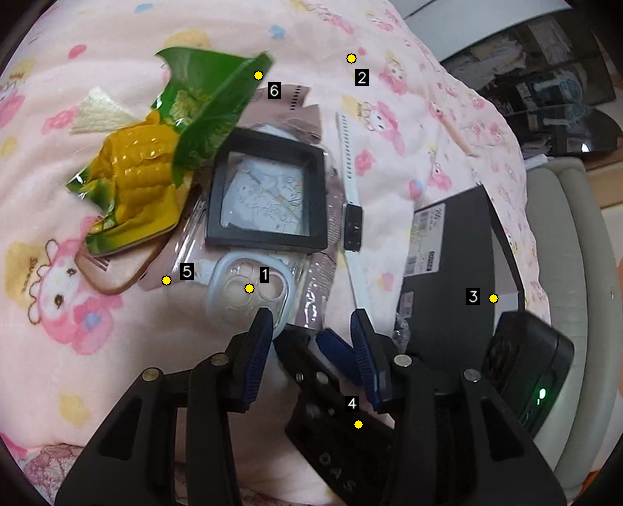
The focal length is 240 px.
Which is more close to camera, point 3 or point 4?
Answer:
Point 4.
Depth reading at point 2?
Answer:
22.6 centimetres.
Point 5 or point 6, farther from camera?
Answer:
Point 5.
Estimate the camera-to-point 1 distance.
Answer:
13.0 centimetres.
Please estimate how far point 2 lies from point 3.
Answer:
31.3 centimetres.
